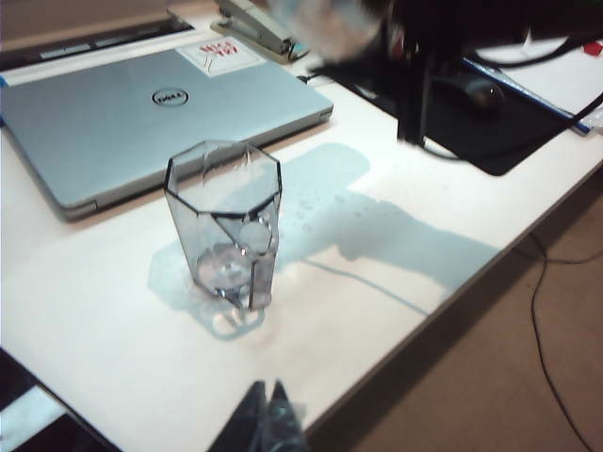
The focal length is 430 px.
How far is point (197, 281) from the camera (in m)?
0.329
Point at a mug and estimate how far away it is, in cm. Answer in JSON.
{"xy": [227, 220], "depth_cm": 26.3}
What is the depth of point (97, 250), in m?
0.361
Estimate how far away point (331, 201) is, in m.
0.433
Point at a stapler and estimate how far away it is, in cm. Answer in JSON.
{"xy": [253, 24], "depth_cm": 63.2}
